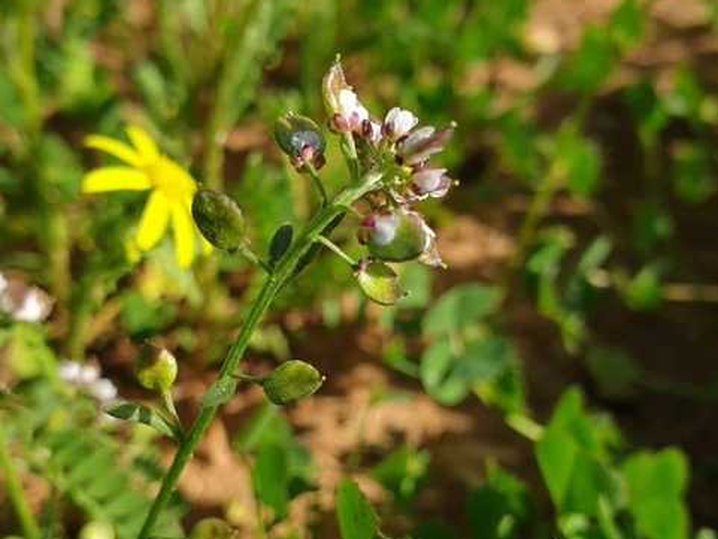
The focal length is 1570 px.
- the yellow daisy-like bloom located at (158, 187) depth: 227 millimetres
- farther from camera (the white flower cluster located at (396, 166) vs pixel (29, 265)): Pixel (29, 265)
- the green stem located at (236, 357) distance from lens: 157 millimetres
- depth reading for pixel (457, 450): 270 millimetres
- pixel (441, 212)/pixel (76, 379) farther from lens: Pixel (441, 212)
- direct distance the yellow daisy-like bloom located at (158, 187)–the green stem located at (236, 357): 77 millimetres
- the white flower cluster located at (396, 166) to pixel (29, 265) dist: 130 millimetres
